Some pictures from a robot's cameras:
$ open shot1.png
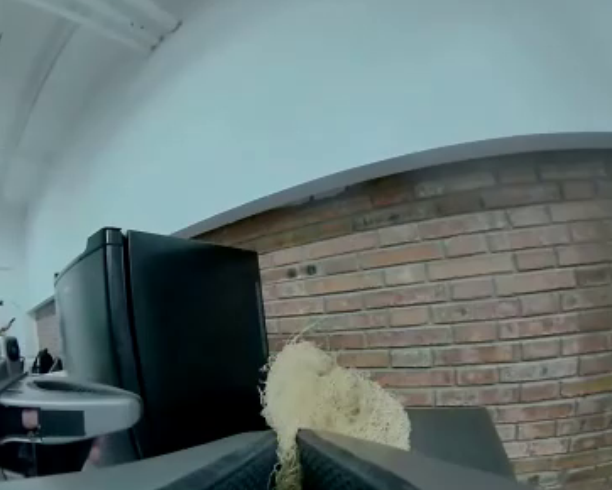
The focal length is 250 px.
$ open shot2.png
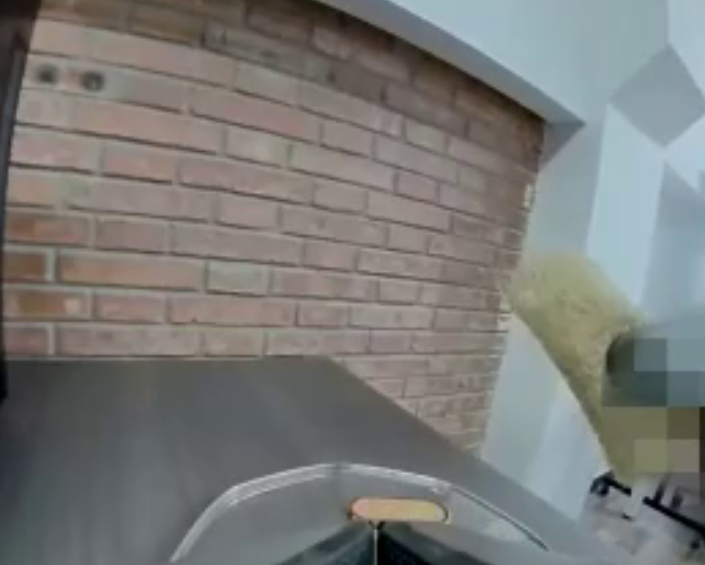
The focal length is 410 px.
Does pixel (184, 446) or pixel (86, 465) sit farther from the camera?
Pixel (184, 446)

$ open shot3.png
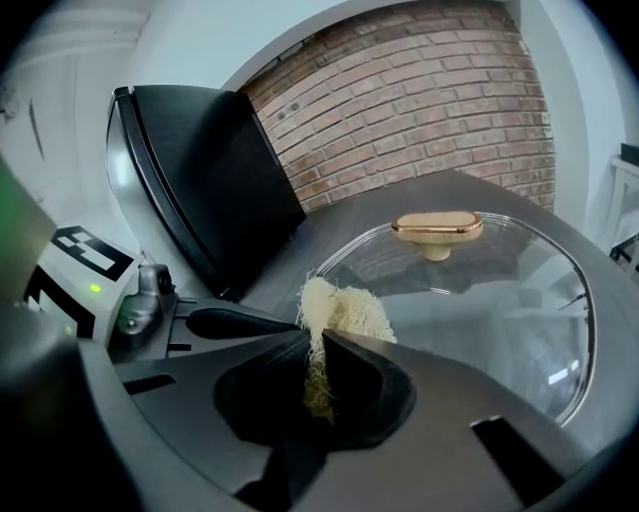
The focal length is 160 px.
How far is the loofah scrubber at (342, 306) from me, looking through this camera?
Approx. 11.3 centimetres

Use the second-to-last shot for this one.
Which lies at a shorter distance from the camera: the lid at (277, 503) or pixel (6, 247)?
The lid at (277, 503)

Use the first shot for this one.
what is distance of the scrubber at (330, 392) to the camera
Approx. 10.2 centimetres

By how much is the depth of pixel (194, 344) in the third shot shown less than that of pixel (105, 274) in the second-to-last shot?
54.1 centimetres

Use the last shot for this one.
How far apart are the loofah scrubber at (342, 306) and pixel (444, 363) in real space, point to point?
Approx. 7.3 centimetres

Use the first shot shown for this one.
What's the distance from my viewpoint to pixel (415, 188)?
Approx. 73.4 centimetres

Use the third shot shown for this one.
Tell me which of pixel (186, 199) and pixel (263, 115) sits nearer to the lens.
Pixel (186, 199)

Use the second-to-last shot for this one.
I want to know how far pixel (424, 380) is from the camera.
Approx. 100.8 centimetres

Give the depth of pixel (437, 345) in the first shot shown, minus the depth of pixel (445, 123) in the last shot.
25.8 centimetres

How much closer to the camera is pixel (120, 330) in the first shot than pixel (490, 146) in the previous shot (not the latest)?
69.2 centimetres

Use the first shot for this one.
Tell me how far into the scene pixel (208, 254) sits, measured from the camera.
Approx. 50.5 centimetres

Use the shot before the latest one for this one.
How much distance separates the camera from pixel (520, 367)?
Approx. 109.7 centimetres

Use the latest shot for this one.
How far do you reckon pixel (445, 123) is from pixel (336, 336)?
Approx. 72.8 centimetres

